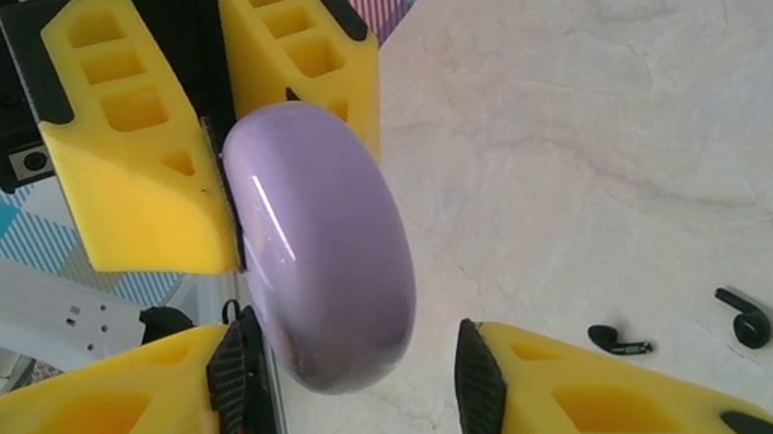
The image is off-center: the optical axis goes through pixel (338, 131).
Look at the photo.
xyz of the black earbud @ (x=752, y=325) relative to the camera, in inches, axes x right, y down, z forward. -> (7.6, 3.6, 10.8)
